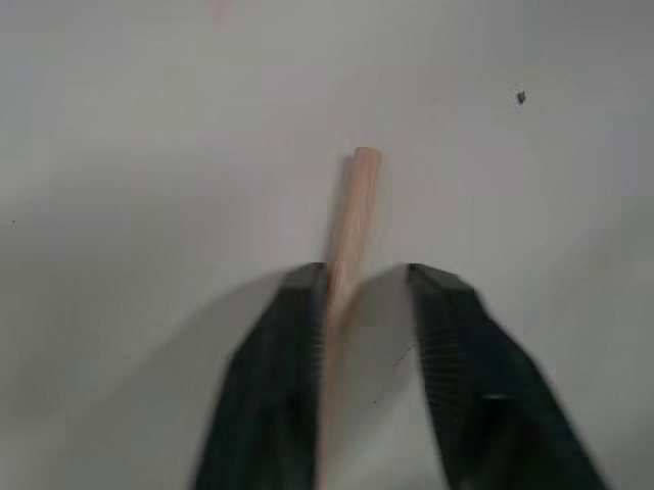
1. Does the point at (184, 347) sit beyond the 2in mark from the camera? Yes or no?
Yes.
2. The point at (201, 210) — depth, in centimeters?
10.0cm.
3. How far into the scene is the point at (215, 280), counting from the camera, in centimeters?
9.8cm.
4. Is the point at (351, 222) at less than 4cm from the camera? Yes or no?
No.
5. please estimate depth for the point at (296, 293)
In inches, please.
3.0in.
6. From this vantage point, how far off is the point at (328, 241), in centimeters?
10.0cm.
